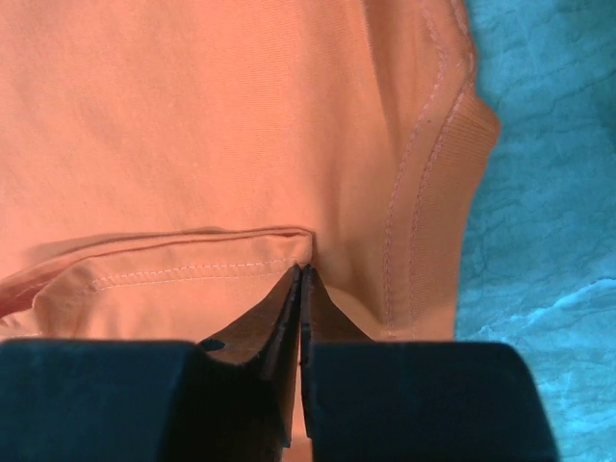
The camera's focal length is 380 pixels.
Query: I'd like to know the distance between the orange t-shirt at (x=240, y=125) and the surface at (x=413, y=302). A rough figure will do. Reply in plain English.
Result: approx 92 millimeters
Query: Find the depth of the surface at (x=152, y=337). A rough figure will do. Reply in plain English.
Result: Roughly 181 millimeters from the viewpoint.
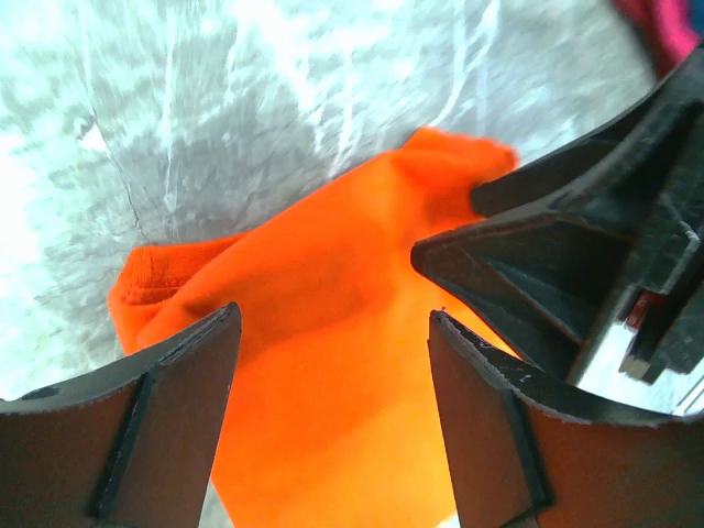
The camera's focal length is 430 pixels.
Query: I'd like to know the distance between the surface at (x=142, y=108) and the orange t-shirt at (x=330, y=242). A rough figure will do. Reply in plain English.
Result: approx 92 millimeters
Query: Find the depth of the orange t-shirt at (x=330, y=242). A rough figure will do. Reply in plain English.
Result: Roughly 186 millimeters from the viewpoint.
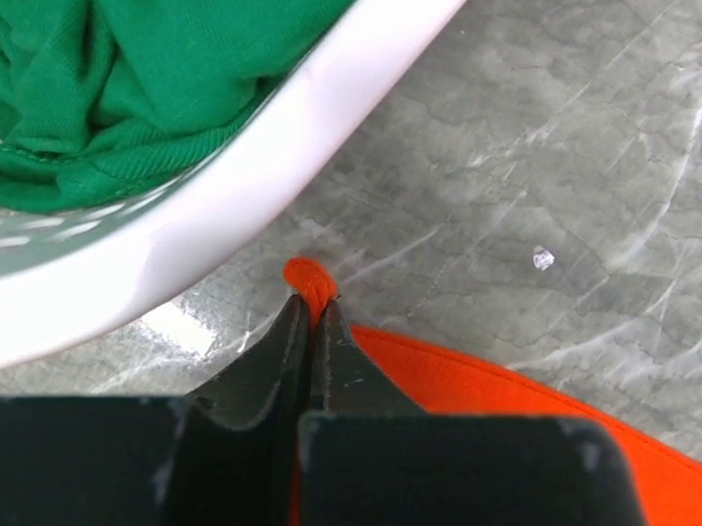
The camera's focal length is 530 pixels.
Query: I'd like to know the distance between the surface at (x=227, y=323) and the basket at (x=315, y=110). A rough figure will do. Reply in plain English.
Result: approx 104 millimeters
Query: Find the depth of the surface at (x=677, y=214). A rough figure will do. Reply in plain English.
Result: Roughly 160 millimeters from the viewpoint.
